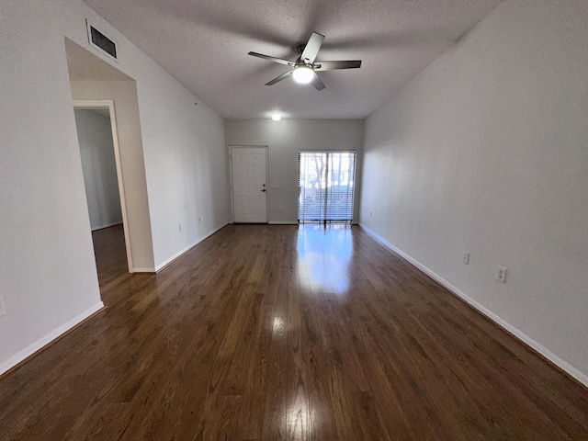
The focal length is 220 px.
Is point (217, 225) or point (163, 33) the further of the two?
point (217, 225)

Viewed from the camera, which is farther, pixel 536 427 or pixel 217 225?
pixel 217 225

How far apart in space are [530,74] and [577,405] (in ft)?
6.63

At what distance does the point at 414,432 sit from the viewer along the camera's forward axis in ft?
3.33

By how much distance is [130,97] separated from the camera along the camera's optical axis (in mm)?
2461

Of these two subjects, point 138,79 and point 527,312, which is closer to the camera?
point 527,312

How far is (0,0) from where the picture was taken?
1.27 m

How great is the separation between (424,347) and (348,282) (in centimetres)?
105

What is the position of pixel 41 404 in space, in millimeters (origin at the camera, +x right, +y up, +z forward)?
(-1277, -933, 1136)

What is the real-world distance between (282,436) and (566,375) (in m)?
1.69

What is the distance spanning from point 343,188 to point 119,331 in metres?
5.12

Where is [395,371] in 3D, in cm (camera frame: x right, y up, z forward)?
(61, -91, 135)

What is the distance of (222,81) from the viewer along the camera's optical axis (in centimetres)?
327

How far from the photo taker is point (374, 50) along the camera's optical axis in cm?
250

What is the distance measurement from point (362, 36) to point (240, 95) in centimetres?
226

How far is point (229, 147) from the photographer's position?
554 centimetres

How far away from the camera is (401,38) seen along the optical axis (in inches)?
89.0

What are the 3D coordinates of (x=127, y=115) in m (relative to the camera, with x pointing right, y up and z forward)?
(-1.85, 1.17, 2.49)

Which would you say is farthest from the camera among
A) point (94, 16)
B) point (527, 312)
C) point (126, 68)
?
point (126, 68)

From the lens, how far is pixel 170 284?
2492 millimetres

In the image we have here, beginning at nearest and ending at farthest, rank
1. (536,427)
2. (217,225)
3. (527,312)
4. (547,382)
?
1. (536,427)
2. (547,382)
3. (527,312)
4. (217,225)

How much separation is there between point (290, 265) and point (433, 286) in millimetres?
1686

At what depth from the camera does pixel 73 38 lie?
171 centimetres
